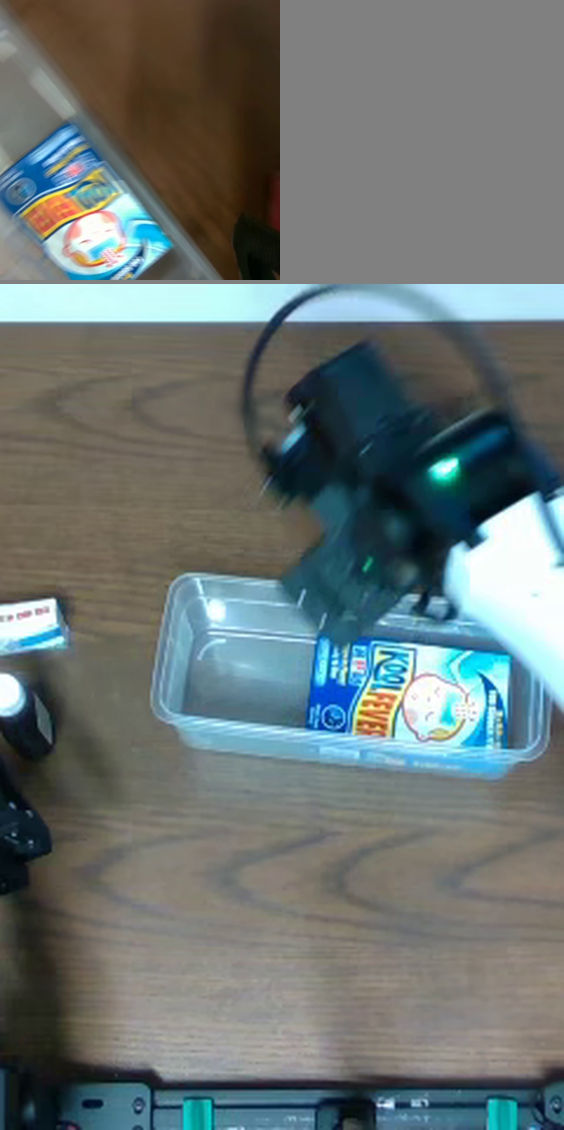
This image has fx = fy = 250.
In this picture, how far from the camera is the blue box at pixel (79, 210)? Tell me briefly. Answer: About 0.271m from the camera.
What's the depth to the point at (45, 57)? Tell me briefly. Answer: Maybe 0.251m.
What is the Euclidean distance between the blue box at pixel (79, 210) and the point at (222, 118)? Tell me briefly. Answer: 0.198m
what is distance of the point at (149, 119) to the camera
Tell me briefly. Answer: Somewhere near 0.289m.
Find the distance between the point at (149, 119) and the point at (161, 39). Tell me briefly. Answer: About 0.088m apart.
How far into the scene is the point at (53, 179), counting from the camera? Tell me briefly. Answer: The camera is 0.260m from the point at (53, 179).
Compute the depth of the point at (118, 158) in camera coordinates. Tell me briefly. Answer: 0.284m from the camera.
